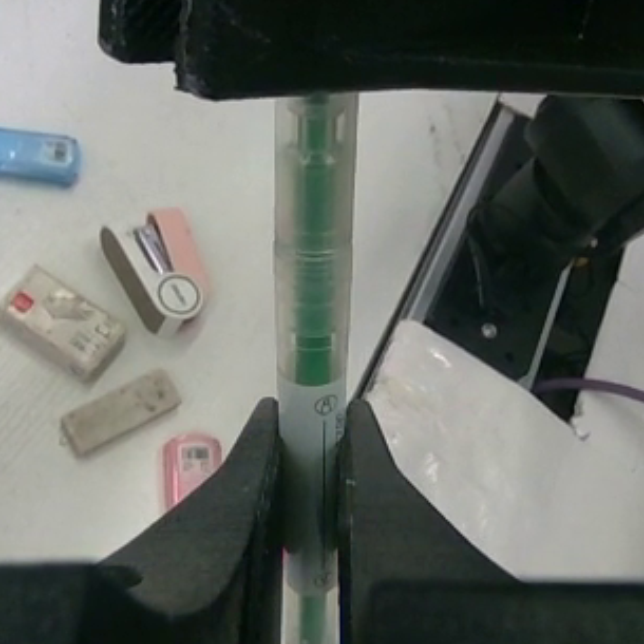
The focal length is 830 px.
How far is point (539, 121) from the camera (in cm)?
43.9
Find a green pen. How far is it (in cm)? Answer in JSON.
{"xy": [311, 256], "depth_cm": 10.8}
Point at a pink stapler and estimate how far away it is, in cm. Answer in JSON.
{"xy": [159, 267], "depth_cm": 41.2}
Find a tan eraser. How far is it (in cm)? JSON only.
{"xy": [60, 322], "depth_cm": 39.0}
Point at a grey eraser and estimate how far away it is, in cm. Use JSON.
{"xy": [119, 417], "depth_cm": 38.9}
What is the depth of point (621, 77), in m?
0.113
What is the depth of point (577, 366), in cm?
52.5
